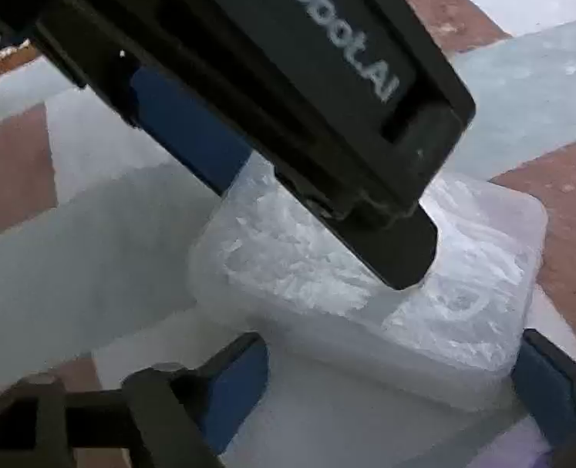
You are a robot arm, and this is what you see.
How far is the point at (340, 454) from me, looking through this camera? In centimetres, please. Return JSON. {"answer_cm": 15.2}
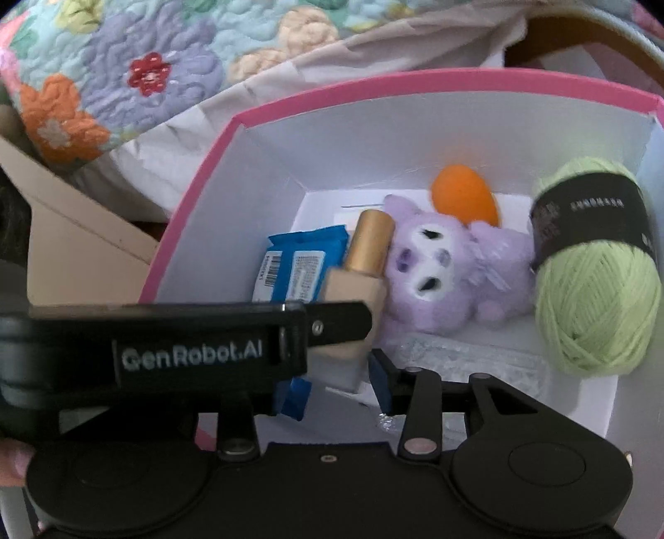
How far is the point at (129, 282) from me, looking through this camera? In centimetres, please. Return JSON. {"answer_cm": 32.1}
